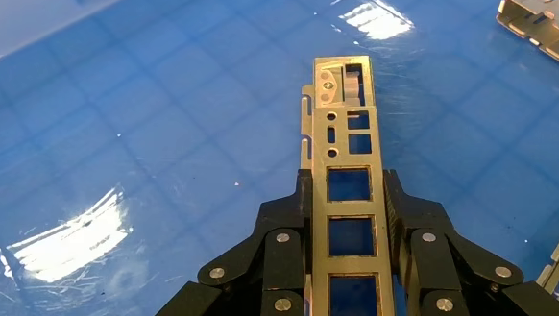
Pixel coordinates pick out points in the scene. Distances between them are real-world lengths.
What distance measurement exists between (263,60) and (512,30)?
0.13m

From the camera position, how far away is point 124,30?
253mm

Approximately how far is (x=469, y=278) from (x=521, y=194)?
0.08 m

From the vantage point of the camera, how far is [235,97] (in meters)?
0.21

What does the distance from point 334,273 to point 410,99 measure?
10.0cm

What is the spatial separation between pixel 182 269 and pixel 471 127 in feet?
0.46

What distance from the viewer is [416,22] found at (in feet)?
0.75

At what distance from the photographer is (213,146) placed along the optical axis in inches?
7.86

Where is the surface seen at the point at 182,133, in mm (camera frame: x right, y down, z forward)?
(-45, -11, 206)

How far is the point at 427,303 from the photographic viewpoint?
0.09 meters

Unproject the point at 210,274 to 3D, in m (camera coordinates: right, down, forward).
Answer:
(-0.018, 0.030, 0.109)

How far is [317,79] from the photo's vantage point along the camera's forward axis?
0.634ft

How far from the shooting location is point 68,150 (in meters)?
0.21

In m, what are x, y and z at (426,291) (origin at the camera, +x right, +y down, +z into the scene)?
(0.035, 0.032, 0.095)

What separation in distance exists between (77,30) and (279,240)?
20.5cm

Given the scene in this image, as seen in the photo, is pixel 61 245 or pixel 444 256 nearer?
pixel 444 256

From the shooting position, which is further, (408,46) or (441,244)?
(408,46)

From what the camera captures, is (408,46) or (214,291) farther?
(408,46)

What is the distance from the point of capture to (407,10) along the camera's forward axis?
236mm

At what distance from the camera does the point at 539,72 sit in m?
0.20

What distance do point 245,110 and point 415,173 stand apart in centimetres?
8.7
